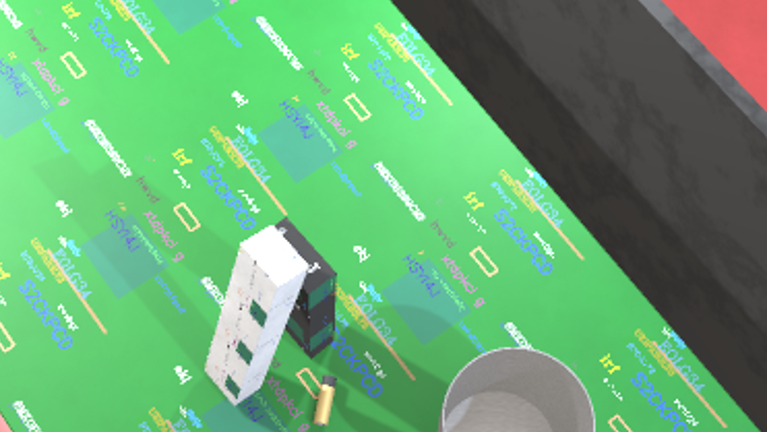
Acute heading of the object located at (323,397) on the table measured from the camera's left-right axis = 80°
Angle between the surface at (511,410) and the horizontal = 0°
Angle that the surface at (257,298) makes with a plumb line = 16°
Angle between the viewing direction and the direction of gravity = 24°
